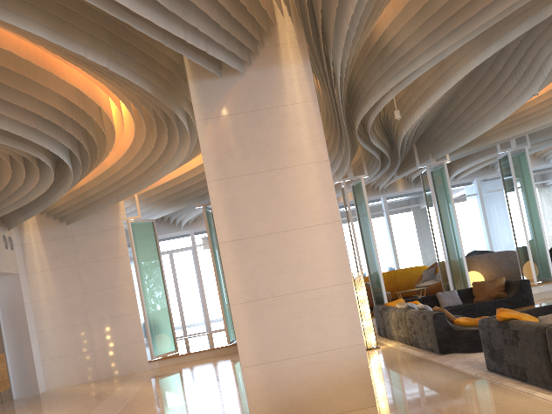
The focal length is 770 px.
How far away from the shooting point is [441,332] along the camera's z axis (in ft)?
33.6

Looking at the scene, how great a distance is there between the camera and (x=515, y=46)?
10219 millimetres

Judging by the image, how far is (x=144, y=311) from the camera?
17.3 metres

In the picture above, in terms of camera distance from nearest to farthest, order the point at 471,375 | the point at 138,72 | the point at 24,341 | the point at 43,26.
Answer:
1. the point at 43,26
2. the point at 138,72
3. the point at 471,375
4. the point at 24,341

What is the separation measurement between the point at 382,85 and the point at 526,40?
6.52ft

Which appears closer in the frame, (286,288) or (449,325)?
(286,288)

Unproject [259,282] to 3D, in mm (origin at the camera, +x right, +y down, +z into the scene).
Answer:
(-160, 751, 7665)

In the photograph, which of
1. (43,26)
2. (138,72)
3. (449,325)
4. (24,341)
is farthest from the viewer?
(24,341)

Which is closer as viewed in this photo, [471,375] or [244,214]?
[244,214]

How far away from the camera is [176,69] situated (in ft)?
27.5

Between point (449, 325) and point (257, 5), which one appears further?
point (449, 325)

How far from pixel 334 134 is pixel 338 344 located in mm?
7770

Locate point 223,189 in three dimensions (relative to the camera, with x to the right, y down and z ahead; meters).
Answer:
(-0.53, -0.17, 7.74)

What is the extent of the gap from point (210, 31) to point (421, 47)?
2858mm

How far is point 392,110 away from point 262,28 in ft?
17.8

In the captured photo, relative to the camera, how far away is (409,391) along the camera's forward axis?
26.4 ft

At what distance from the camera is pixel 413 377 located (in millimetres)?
8922

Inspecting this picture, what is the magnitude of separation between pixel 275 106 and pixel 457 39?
204 cm

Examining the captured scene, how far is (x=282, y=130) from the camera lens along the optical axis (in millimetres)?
7841

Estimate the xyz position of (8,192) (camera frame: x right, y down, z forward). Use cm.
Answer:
(-453, -24, 1321)

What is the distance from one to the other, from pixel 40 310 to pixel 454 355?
34.2 feet

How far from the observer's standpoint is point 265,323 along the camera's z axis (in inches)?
300

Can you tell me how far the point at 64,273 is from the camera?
1728 centimetres
